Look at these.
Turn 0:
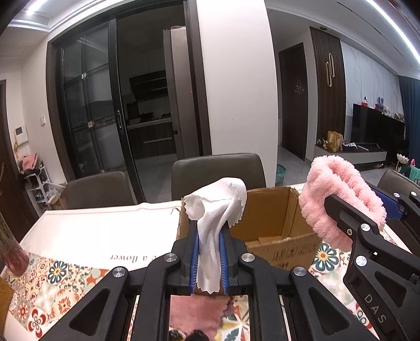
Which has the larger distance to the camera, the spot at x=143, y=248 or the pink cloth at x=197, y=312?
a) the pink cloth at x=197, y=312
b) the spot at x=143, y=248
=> b) the spot at x=143, y=248
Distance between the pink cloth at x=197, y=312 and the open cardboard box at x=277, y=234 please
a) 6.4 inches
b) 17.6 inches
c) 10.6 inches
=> c) 10.6 inches
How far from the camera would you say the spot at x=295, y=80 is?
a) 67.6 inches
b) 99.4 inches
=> b) 99.4 inches
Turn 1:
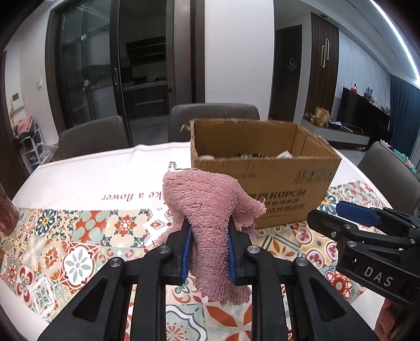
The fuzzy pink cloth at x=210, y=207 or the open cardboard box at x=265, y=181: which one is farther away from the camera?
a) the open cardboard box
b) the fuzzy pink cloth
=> a) the open cardboard box
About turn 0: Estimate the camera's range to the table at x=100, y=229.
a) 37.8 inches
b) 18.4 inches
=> b) 18.4 inches
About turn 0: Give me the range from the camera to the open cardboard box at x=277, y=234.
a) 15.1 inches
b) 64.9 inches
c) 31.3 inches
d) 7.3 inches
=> a) 15.1 inches
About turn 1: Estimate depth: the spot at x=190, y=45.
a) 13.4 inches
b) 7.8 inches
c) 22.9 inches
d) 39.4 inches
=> d) 39.4 inches
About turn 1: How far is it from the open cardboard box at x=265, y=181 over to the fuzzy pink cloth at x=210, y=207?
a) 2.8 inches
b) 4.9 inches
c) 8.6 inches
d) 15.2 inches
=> b) 4.9 inches
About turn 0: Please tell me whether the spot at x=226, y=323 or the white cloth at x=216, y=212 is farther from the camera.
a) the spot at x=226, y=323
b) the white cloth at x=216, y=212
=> a) the spot at x=226, y=323
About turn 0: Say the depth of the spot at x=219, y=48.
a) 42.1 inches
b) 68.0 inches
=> a) 42.1 inches
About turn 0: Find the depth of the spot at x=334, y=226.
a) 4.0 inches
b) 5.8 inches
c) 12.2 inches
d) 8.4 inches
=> a) 4.0 inches
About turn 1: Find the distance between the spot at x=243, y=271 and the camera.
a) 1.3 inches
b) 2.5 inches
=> b) 2.5 inches
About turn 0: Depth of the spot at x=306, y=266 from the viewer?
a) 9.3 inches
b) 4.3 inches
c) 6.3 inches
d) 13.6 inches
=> a) 9.3 inches
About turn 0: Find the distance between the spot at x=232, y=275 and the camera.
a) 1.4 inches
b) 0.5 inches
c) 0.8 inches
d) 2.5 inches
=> d) 2.5 inches
